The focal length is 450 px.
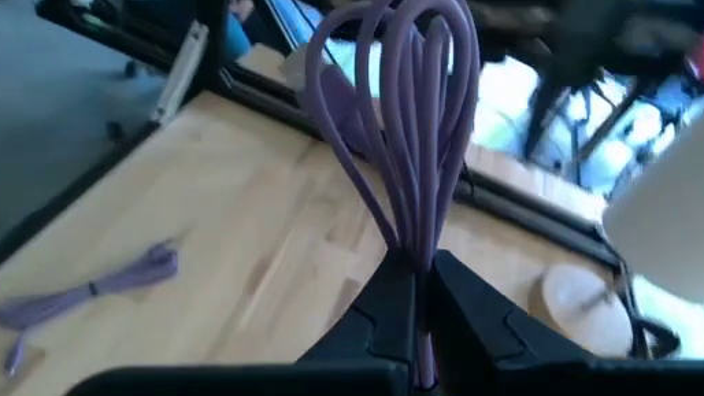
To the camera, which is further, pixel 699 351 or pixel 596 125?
pixel 596 125

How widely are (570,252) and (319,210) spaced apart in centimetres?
41.7

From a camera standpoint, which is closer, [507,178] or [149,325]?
[149,325]

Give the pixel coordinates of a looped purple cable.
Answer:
[408, 108]

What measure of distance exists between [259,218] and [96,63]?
1.783 m

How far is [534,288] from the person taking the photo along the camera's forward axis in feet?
2.008

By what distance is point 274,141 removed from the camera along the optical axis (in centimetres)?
68.4

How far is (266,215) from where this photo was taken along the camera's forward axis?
585mm

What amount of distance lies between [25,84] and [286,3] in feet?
5.317

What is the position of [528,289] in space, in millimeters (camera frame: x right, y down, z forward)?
(255, 133, 626)

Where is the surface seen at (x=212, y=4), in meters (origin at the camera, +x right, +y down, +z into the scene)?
(-0.189, -0.264, 0.612)

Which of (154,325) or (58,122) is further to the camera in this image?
(58,122)

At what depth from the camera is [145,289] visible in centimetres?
47.6

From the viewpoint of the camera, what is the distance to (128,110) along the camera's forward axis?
71.39 inches

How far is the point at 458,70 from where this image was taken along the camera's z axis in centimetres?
9.5

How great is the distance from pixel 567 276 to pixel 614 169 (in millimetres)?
2359

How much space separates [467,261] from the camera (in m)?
0.630

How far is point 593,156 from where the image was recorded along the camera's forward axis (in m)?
2.611
